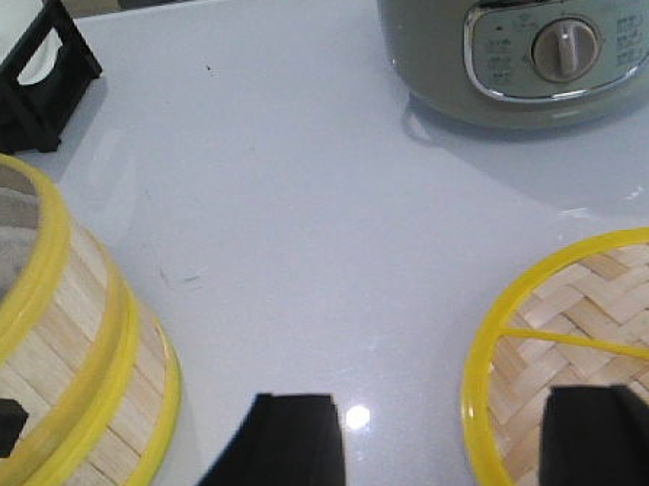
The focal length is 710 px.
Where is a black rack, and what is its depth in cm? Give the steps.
Location: (10, 118)
Endpoints: (2, 64), (64, 125)
Size in the image = √((64 - 2)² + (125 - 64)²) = 87 px
Real size ≈ 7.6 cm
Distance from the camera = focal length · real size / size in the image = 710 · 7.6 / 87 = 62.0 cm
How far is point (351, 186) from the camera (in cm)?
52.8
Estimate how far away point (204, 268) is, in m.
0.496
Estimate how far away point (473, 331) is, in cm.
42.5
